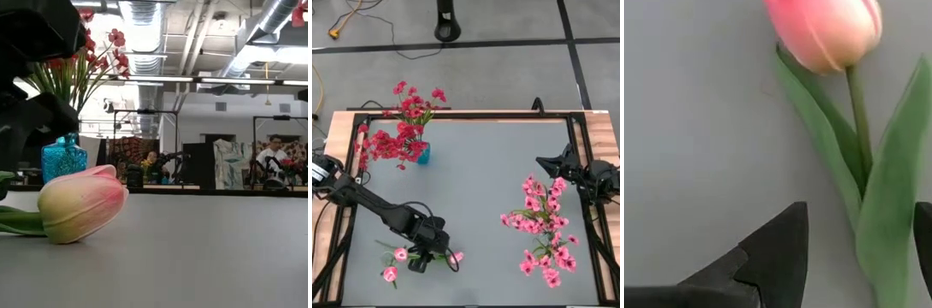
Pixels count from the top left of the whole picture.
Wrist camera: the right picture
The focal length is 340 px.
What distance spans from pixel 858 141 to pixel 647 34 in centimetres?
8.4

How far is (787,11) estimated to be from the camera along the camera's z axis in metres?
0.103

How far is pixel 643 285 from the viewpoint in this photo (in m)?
0.126

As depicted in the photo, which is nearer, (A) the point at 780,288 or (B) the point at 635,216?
(A) the point at 780,288

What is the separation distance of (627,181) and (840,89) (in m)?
0.083

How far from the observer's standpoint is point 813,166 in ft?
0.423

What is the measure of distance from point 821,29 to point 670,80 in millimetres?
57

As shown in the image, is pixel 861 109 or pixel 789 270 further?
pixel 861 109

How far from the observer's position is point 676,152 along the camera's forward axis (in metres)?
0.127

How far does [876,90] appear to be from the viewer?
5.14 inches

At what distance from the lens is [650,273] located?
126 millimetres

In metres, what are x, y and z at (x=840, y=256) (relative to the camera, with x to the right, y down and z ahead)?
(0.024, 0.040, 0.129)

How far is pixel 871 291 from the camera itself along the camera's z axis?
0.422ft

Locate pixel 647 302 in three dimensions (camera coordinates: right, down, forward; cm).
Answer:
(-1.3, 1.5, 3.7)

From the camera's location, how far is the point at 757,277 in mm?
63

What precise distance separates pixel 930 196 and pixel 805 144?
5.6 cm
